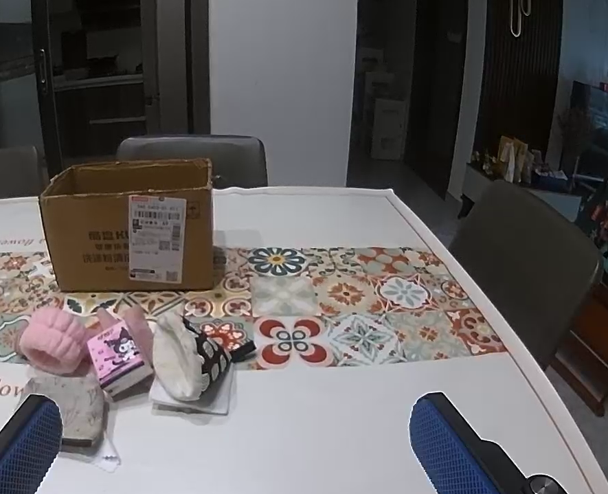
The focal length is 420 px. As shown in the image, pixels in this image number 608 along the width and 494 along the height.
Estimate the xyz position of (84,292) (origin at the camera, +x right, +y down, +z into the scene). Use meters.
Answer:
(-0.311, 0.063, 0.545)

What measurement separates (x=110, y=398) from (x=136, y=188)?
356 mm

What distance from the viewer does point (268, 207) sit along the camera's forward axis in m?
0.861

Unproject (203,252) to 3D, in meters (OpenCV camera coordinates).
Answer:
(-0.132, 0.007, 0.548)

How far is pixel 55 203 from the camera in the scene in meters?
0.475

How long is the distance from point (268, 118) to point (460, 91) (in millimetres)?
1787

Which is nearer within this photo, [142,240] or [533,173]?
[142,240]

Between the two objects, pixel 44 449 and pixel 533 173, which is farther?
pixel 533 173

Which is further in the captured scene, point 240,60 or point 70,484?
point 240,60

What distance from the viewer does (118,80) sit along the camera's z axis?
3149 millimetres

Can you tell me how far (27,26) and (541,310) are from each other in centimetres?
206.0

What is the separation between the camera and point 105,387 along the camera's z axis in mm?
366

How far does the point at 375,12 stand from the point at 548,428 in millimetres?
4006

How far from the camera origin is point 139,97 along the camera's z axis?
3.268 meters

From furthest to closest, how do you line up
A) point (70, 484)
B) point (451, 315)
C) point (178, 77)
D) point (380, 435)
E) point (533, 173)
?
point (533, 173) > point (178, 77) > point (451, 315) > point (380, 435) > point (70, 484)

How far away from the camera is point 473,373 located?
0.470 m

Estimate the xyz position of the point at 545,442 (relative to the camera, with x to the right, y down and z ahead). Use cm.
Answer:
(27.5, 20.3, 37.6)

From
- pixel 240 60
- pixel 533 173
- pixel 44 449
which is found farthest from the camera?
pixel 533 173

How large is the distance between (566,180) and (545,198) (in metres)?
0.255

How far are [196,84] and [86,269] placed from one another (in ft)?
4.130

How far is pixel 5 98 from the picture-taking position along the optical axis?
152.6 cm

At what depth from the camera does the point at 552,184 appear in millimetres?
2453

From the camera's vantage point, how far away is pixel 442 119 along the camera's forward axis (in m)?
3.119
